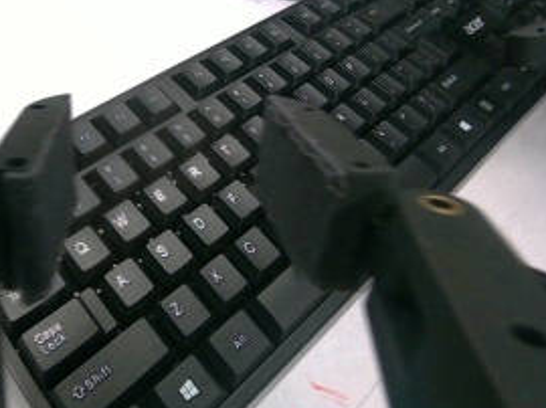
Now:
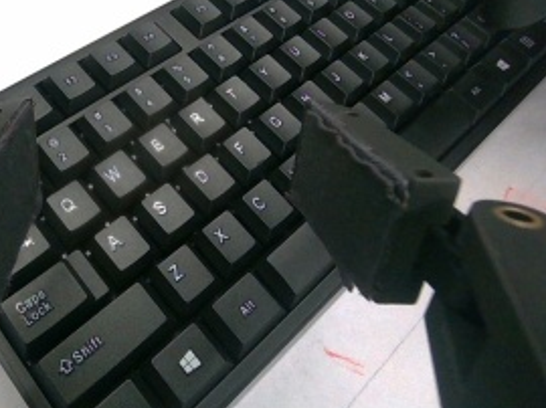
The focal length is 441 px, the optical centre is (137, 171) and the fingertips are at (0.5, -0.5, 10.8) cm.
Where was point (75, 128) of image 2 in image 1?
[88, 179]
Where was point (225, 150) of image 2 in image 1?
[220, 200]
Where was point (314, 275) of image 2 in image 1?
[300, 313]
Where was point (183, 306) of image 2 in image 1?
[182, 339]
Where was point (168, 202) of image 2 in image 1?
[170, 246]
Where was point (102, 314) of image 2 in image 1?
[111, 345]
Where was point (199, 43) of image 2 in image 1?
[196, 105]
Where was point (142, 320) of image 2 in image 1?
[146, 351]
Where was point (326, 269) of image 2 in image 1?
[311, 307]
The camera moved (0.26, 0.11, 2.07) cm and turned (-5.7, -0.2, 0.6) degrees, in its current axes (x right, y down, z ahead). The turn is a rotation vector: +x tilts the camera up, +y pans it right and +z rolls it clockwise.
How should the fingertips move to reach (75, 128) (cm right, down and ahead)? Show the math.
Same point in image 1: (88, 179)
Lens distortion: small
Without the rotation = (88, 179) rotated by (5.7, 0.2, -0.6) degrees = (89, 136)
Shift in x = 89 − 75 = 14 px
Pixels from centre = 89 − 137 = -48 px
Depth = (focal length × move right − pixels from centre × move ahead) / shift = (441 × 0.26 − (-48) × 2.07) / 14 = (114.66 − (-99.36)) / 14 = 214.02 / 14 = 15.3 cm
Right of the camera = (x − centre x) × depth / focal length = (75 − 137) × 15.3 / 441 = -2.2 cm
Down from the camera = (y − centre y) × depth / focal length = (128 − 171) × 15.3 / 441 = -1.5 cm
From the fingertips = (right, down, depth) − fingertips = (-2.2, -1.5, 15.3) − (0.5, -0.5, 10.8) = (-2.7, -1.0, 4.5) cm
Between the fingers? no
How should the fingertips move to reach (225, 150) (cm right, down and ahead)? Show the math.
Same point in image 1: (220, 200)
Lens distortion: small
Without the rotation = (220, 200) rotated by (5.7, 0.2, -0.6) degrees = (222, 155)
Shift in y = 155 − 150 = 5 px, too small to triangulate
Depth ≈ 15.5 cm
Right of the camera = (x − centre x) × depth / focal length = (225 − 137) × 15.5 / 441 = 3.1 cm
Down from the camera = (y − centre y) × depth / focal length = (150 − 171) × 15.5 / 441 = -0.7 cm
From the fingertips = (right, down, depth) − fingertips = (3.1, -0.7, 15.5) − (0.5, -0.5, 10.8) = (2.6, -0.2, 4.7) cm
Between the fingers? no
